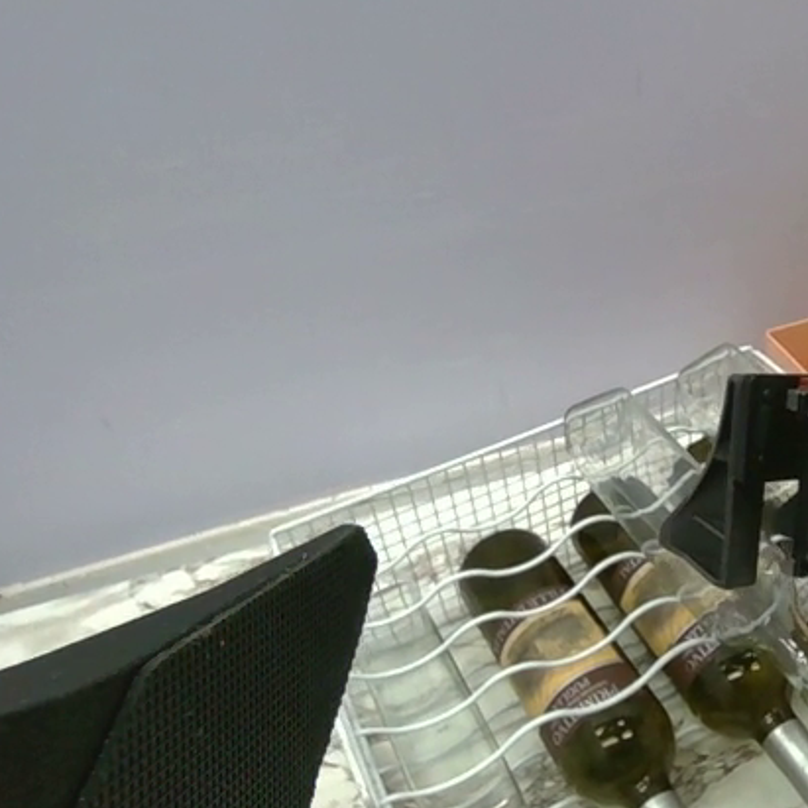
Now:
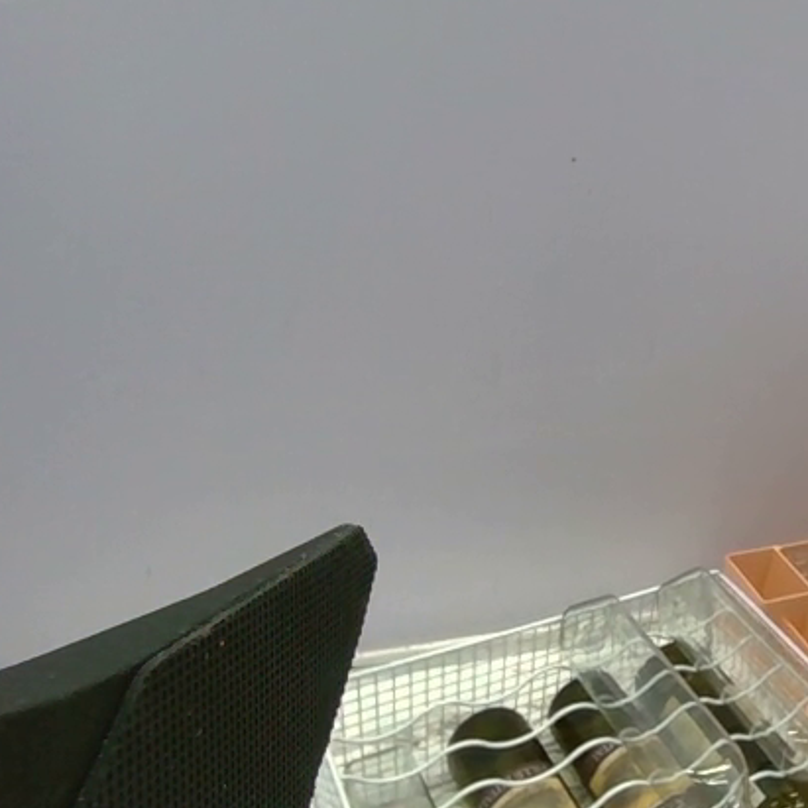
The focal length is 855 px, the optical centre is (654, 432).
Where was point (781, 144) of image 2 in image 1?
out of view
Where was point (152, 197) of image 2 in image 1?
out of view
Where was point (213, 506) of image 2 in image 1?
[150, 340]
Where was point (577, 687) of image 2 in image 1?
[593, 499]
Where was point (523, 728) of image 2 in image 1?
[538, 548]
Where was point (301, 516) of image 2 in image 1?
[256, 340]
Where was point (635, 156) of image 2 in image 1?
out of view
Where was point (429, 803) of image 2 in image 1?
[438, 639]
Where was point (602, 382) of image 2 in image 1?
[582, 132]
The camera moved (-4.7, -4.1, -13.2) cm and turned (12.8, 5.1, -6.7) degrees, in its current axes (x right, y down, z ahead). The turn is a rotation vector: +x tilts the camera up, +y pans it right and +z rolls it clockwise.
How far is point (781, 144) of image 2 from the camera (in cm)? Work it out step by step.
In image 1: out of view, so can't triangulate
Depth by eye ≈ 76.0 cm
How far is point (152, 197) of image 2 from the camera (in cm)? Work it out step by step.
In image 1: out of view, so can't triangulate
Depth by eye ≈ 60.2 cm
